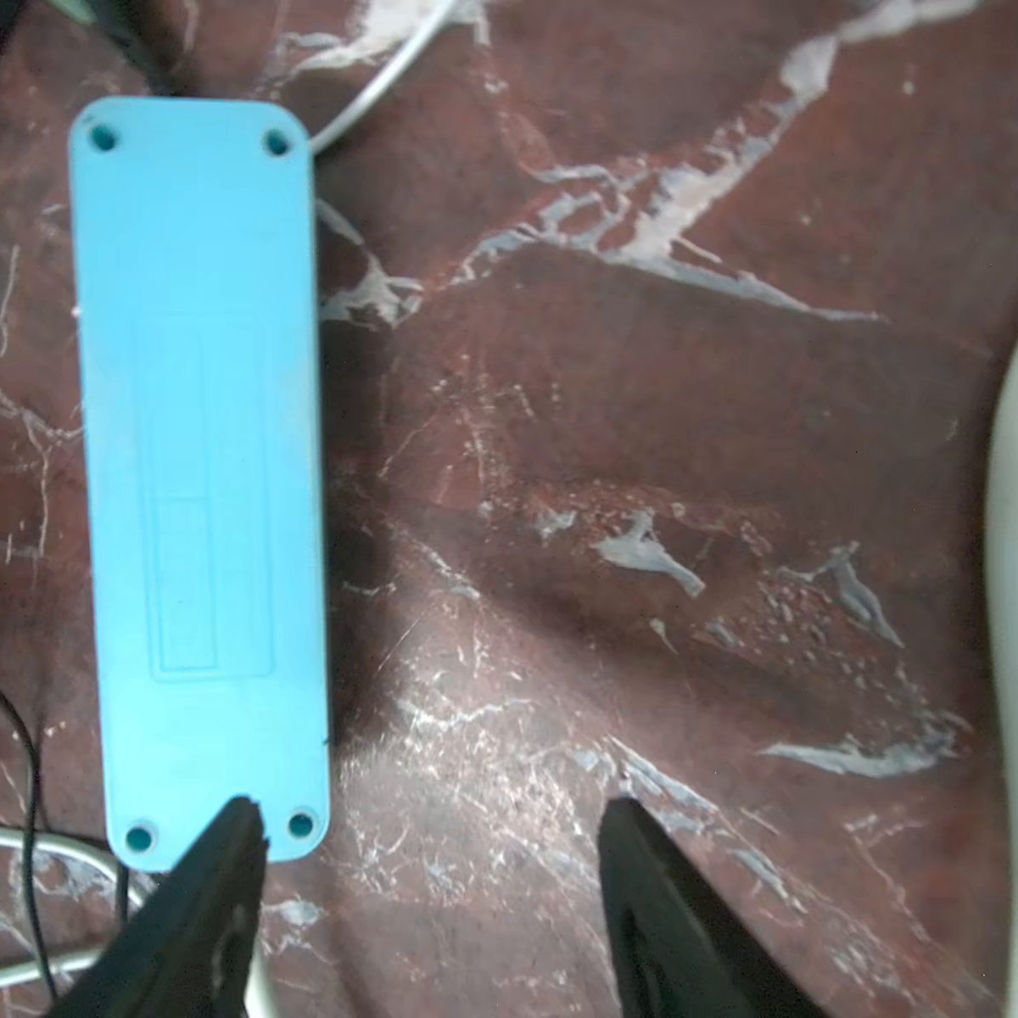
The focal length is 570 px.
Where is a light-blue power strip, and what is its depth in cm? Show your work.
Location: (190, 175)
Endpoints: (89, 486), (321, 476)
Size in pixels = √((321 - 89)² + (486 - 476)²) = 232 px
True size ≈ 5.3 cm
Depth = focal length × true size / size in pixels = 570 × 5.3 / 232 = 13.0 cm
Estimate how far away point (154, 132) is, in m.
0.126
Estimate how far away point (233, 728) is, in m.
0.134
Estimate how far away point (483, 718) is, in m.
0.152
